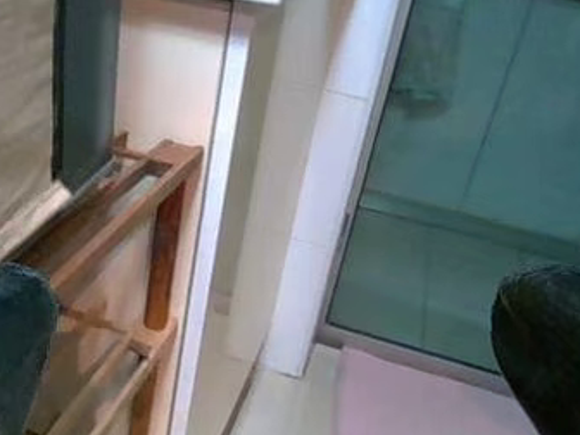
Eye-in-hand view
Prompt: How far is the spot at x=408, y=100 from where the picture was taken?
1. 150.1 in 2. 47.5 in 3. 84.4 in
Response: 2.

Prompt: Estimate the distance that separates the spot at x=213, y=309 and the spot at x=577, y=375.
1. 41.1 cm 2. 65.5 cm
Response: 2.

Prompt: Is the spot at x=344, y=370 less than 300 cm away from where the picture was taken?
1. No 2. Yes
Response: 2.

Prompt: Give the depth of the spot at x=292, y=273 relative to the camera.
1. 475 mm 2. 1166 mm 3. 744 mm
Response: 2.

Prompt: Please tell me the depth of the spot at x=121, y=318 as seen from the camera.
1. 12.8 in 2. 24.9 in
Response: 2.

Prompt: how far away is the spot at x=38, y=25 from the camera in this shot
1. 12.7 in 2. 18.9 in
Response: 1.

